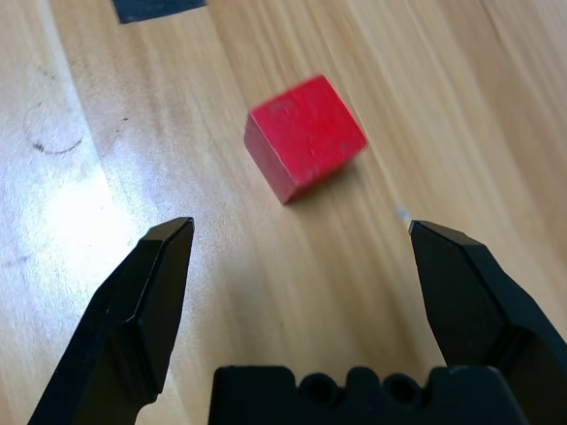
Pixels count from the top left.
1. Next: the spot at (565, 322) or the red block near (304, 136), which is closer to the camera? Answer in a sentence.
That's the red block near (304, 136).
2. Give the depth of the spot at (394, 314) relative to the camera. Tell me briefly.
Around 7.6 inches.
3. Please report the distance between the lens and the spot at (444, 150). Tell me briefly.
8.5 inches, roughly.
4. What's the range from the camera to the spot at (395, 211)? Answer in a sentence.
I'd say 8.1 inches.
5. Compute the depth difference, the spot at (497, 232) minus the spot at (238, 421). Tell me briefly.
6.1 inches farther.
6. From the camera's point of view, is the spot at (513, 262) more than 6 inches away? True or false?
True
